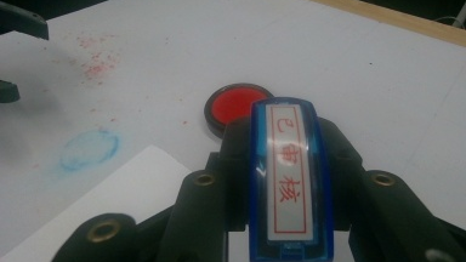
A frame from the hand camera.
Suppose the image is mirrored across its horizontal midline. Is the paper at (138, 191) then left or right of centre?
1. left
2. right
1. left
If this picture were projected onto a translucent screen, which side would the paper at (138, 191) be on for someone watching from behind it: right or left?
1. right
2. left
1. right
